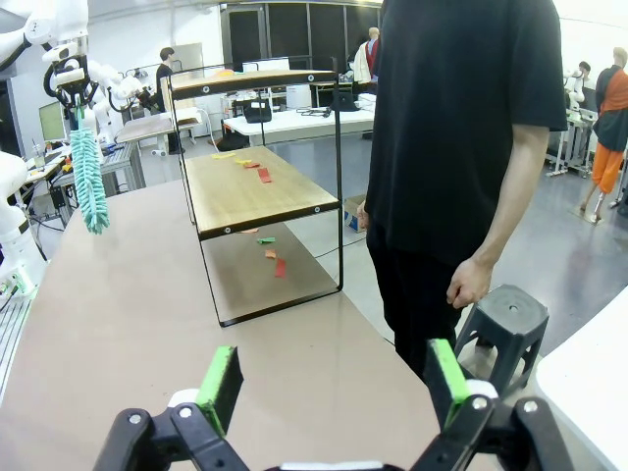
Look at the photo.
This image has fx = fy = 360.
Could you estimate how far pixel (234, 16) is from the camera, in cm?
558.9 cm.

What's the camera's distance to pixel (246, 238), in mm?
761 mm.

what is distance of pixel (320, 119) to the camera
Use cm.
212.6 cm.

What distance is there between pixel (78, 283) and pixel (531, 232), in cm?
283.3 cm.

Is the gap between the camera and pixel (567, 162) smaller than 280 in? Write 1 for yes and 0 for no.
1

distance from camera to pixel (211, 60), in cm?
558.2 cm.

